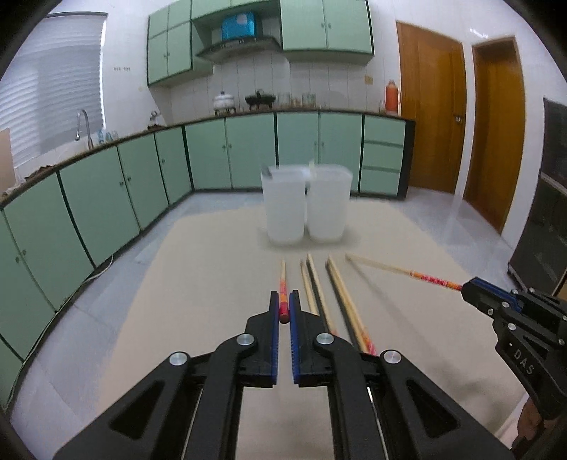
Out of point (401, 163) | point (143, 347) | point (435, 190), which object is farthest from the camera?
point (435, 190)

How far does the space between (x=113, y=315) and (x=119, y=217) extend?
721 millimetres

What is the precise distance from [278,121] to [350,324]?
1804 millimetres

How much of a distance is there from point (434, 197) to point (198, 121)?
8.555 feet

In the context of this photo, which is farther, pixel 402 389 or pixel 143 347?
pixel 143 347

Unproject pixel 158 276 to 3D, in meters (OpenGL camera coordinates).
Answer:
(-0.216, -0.062, -0.327)

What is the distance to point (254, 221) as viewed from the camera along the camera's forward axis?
473mm

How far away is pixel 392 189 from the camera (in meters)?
1.775

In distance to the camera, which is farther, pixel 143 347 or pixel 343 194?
pixel 343 194

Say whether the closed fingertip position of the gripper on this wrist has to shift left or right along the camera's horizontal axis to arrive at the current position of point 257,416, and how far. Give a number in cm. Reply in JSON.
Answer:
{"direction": "left", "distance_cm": 2.4}

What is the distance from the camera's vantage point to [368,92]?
1.751 m

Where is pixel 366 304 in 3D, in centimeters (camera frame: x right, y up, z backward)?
(11.2, -8.6, -26.9)

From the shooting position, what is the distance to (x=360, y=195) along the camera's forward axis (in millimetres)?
1878

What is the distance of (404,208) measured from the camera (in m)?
1.707

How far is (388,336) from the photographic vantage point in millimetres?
223

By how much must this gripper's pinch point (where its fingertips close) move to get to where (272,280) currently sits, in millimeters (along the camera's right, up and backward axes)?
(-16, -24, -188)

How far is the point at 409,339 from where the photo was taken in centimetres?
21.3

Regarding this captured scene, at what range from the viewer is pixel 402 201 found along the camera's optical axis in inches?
71.98

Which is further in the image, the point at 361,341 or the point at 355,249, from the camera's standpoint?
the point at 355,249

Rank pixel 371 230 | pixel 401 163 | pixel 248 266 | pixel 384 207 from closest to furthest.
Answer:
1. pixel 248 266
2. pixel 371 230
3. pixel 384 207
4. pixel 401 163

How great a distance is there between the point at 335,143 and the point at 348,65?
3.339 feet

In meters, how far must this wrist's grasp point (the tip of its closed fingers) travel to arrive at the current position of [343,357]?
0.074

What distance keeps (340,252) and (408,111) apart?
2333 millimetres

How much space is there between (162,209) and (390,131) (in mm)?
2064

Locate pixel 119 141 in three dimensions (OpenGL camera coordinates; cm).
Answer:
(-113.7, 69.4, -106.7)

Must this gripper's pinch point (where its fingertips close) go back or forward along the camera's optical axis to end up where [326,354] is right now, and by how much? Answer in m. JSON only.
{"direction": "back", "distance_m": 0.066}

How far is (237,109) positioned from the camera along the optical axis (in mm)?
2094
